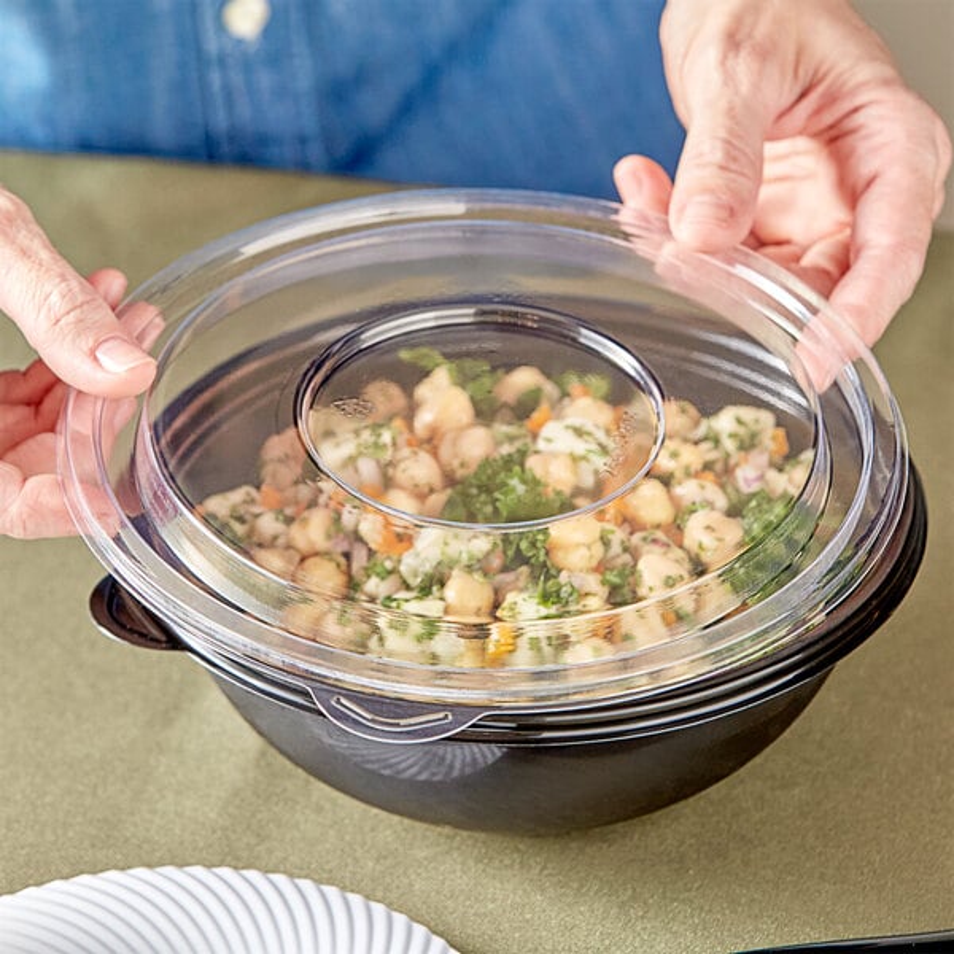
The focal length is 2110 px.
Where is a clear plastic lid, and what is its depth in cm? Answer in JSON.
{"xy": [487, 452], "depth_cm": 48.6}
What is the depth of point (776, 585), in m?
0.454
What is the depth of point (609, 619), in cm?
44.4
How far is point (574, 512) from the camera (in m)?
0.466
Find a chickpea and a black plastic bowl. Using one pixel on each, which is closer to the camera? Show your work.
Chickpea: pixel (525, 385), depth ~ 50.6 cm
Black plastic bowl: pixel (555, 744), depth ~ 43.2 cm
Depths: 43.2 < 50.6
Closer to the camera: black plastic bowl
